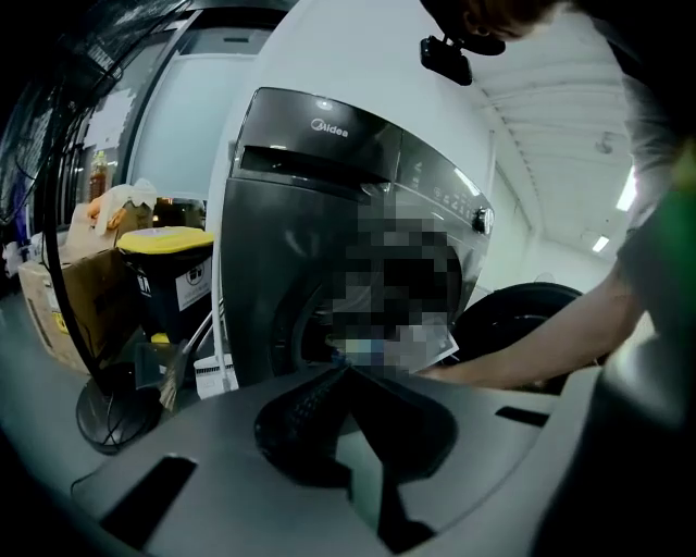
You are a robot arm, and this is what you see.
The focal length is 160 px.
[request] I'm checking: the surface at (x=263, y=152) further than 10 cm from the camera? True or false?
[reply] true
[request] I'm checking: the surface at (x=351, y=160) further than 10 cm from the camera? True or false?
[reply] true
[request] I'm checking: the surface at (x=230, y=323) further than 10 cm from the camera? True or false?
[reply] true
[request] I'm checking: the surface at (x=239, y=247) further than 36 cm from the camera? True or false?
[reply] false
